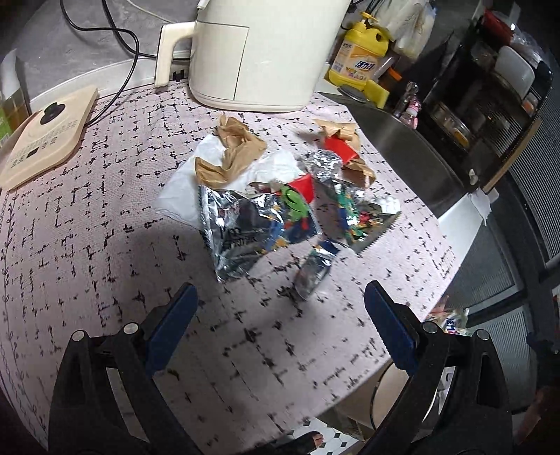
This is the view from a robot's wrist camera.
- What distance separates pixel (x=414, y=366) from the camera? Round it.
- 2 inches
- What's the camera's distance to pixel (x=267, y=188)? Round it.
- 8 inches
- Which is at a greater distance from the camera, pixel (x=113, y=152) or pixel (x=402, y=141)?
- pixel (x=402, y=141)
- How far apart, point to point, are pixel (x=413, y=130) and pixel (x=291, y=368)? Round it.
- 26 inches
- Do you think pixel (x=413, y=130) or pixel (x=291, y=368) is closer to the camera?
- pixel (x=291, y=368)
- Determine the distance from pixel (x=402, y=141) to pixel (x=113, y=152). Round it.
- 22 inches
